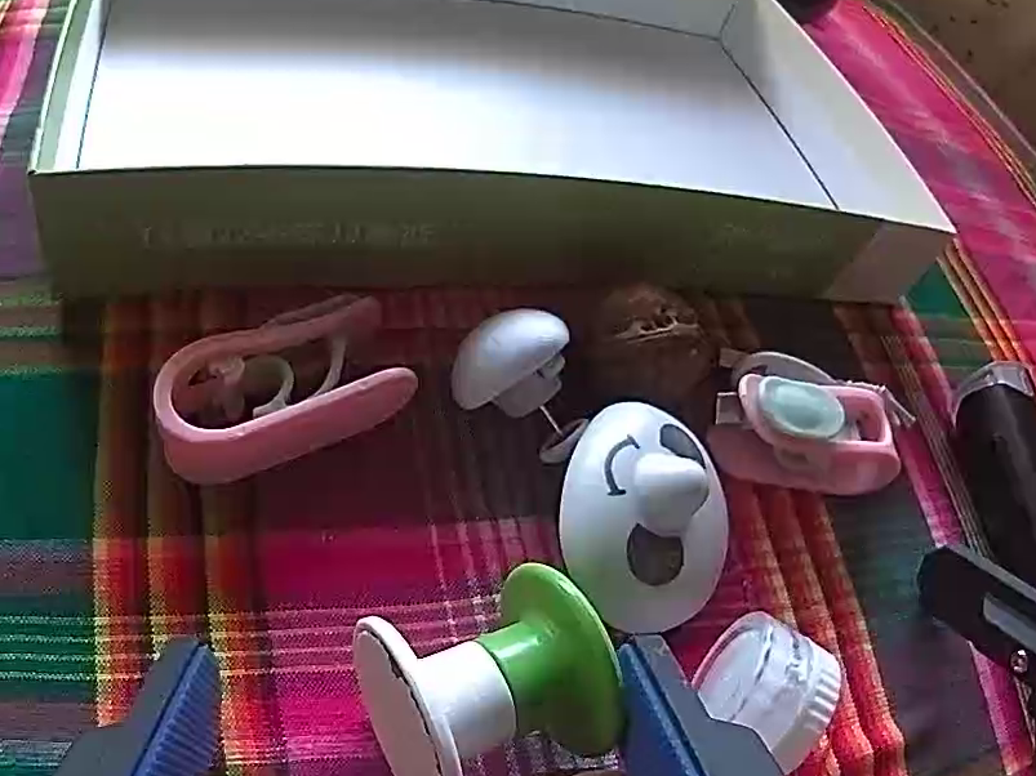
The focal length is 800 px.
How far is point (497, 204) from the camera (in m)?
0.155
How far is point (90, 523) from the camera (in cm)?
13.6
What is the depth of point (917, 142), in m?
0.293
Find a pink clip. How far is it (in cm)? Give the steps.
Location: (208, 379)
Endpoints: (260, 325), (304, 455)
Apparent size = √((304 - 260)² + (455 - 325)²) = 137 px
True size ≈ 2.5 cm
Depth = focal length × true size / apparent size = 800 × 2.5 / 137 = 14.6 cm
